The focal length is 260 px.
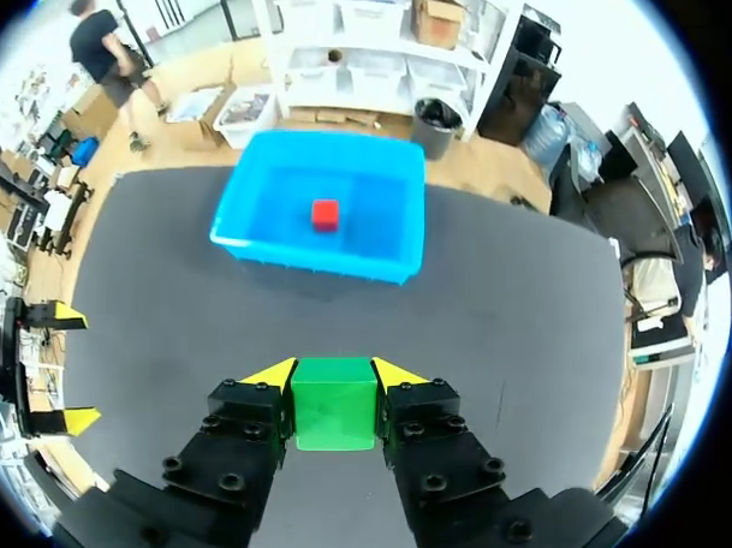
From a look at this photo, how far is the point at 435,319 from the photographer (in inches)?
11.57

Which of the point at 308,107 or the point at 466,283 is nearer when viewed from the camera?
the point at 466,283

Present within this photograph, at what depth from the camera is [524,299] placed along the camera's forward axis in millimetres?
306

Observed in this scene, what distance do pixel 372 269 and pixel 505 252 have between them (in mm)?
208

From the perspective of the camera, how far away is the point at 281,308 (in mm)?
287

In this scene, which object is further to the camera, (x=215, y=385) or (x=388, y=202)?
(x=388, y=202)

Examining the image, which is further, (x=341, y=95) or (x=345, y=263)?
(x=341, y=95)

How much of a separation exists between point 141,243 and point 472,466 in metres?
0.477

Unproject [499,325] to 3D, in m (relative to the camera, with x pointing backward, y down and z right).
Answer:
(-0.295, 0.066, 0.175)

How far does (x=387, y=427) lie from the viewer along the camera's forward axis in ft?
0.256

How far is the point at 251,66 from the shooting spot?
5.017 feet

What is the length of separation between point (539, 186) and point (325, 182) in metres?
1.548

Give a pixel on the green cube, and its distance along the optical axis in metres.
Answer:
(333, 401), 0.090 metres

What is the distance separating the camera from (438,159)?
123.1 centimetres

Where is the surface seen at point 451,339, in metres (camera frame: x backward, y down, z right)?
(-0.287, 0.078, 0.103)

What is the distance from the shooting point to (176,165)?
1.168 m

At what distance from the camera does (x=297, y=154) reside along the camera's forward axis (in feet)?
1.021

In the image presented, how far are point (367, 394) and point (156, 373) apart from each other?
338 millimetres
